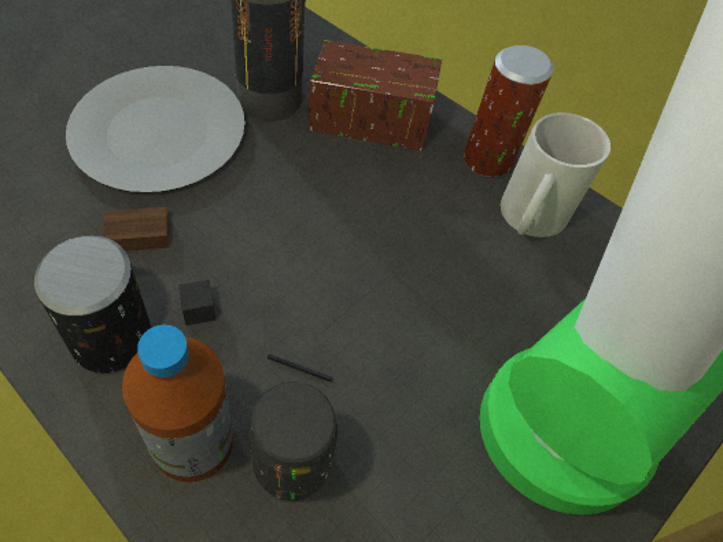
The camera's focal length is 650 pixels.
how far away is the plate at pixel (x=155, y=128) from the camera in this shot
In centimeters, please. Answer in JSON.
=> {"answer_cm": 71.5}
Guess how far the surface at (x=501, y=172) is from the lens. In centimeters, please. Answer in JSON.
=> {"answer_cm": 71.7}
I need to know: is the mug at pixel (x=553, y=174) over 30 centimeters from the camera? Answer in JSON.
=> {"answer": true}
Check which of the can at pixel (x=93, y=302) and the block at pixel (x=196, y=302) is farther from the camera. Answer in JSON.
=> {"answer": "block"}
